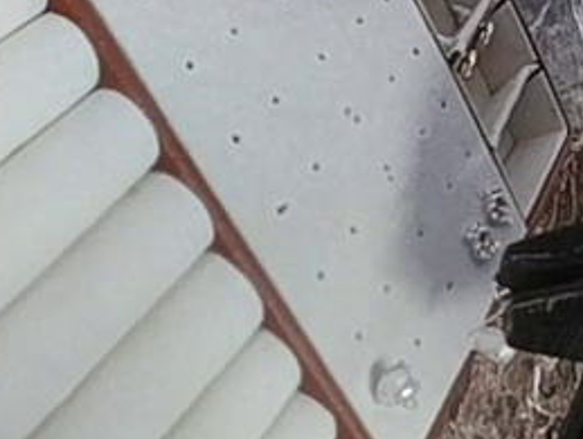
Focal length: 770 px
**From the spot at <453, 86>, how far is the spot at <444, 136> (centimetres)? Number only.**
1.7

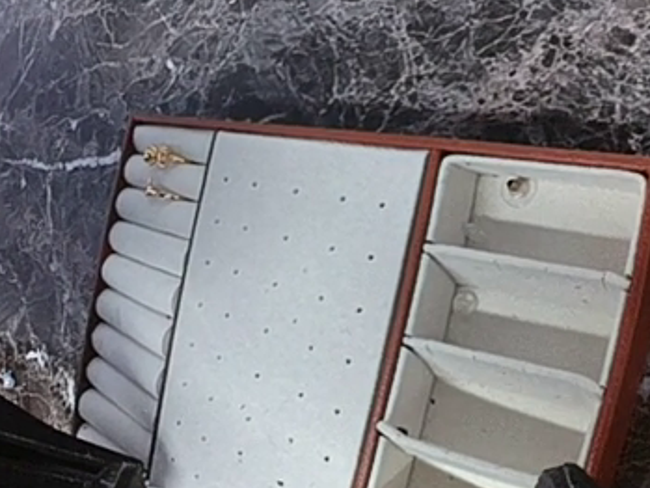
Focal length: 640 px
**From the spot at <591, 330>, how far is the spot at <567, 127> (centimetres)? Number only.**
5.5

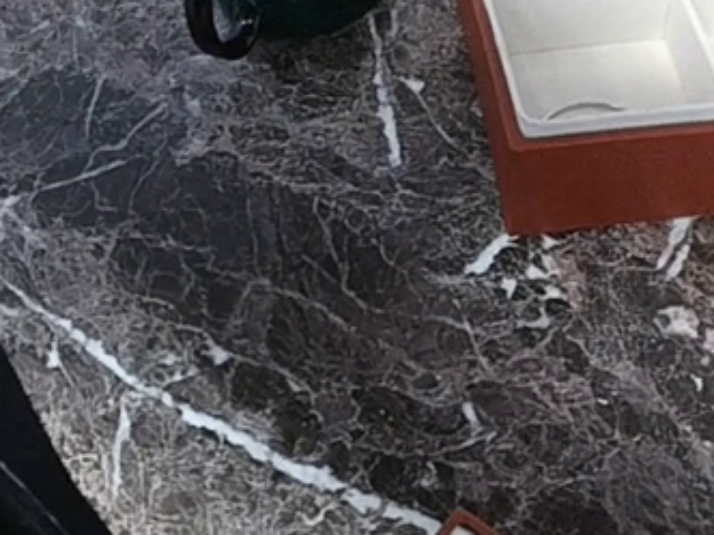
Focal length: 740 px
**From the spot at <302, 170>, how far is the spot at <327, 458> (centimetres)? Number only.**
11.7

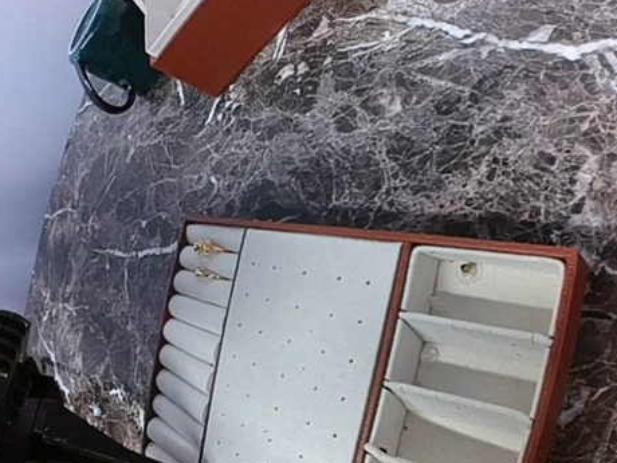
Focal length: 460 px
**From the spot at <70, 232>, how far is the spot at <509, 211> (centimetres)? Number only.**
49.1

